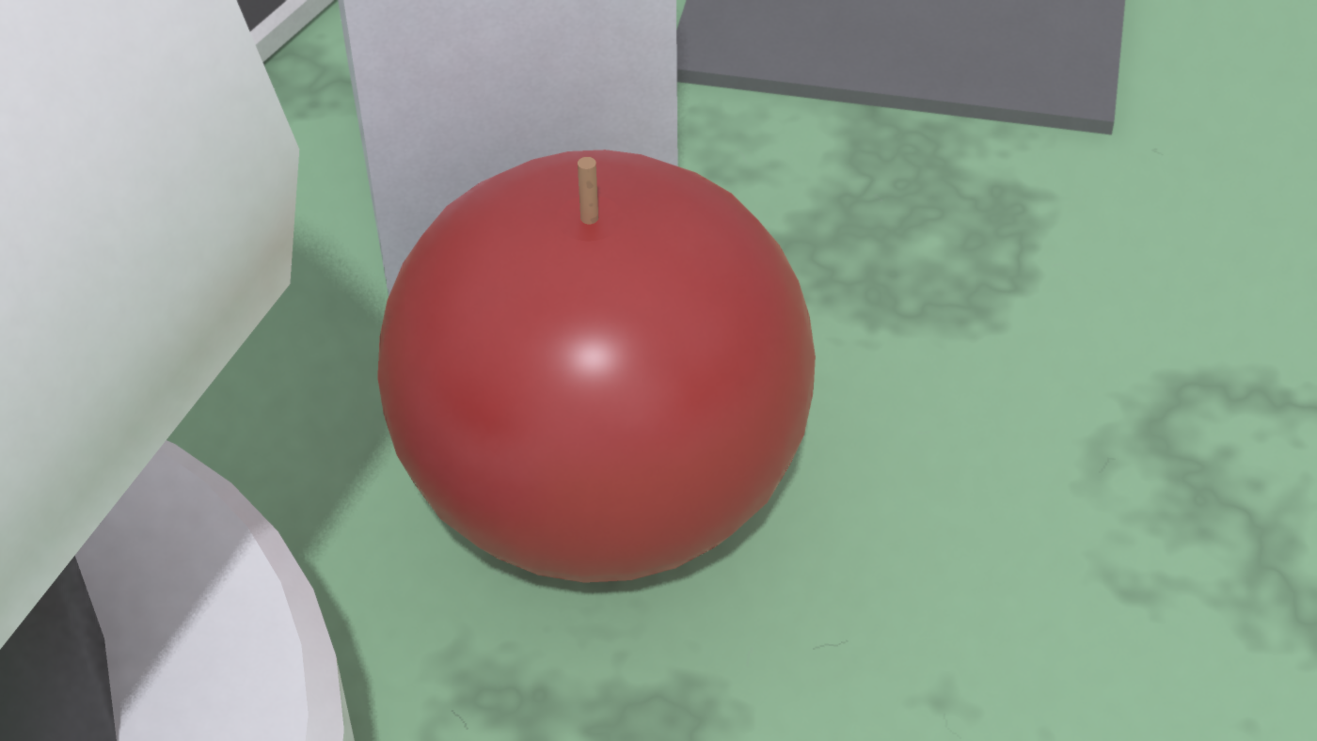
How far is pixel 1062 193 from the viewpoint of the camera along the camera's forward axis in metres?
0.380

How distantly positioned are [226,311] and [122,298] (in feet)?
0.078

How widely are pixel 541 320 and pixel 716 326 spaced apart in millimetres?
24

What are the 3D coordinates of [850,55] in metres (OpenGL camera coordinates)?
(0.037, 0.061, -0.403)

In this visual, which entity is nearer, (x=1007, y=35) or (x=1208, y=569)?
(x=1208, y=569)

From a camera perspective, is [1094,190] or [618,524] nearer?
[618,524]

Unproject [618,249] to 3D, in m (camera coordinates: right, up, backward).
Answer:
(-0.005, 0.017, -0.286)

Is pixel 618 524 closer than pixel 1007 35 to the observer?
Yes

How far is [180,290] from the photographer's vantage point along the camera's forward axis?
21.0 cm

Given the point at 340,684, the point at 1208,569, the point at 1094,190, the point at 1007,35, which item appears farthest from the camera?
the point at 1007,35

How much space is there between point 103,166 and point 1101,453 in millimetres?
189

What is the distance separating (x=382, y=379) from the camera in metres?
0.302

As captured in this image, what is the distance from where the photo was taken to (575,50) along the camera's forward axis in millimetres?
326

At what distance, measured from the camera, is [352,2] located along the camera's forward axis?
31.0 centimetres

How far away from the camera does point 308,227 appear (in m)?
0.376

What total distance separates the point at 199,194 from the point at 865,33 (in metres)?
0.220

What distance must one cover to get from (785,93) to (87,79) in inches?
8.63

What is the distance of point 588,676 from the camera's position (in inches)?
12.18

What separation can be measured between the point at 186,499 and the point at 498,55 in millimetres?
86

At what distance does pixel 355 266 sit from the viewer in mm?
369

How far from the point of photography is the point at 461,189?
0.342 m

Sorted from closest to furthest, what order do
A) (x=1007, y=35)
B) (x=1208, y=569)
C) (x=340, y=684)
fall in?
(x=340, y=684) < (x=1208, y=569) < (x=1007, y=35)

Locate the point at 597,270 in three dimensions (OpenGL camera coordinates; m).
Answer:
(-0.008, 0.014, -0.284)
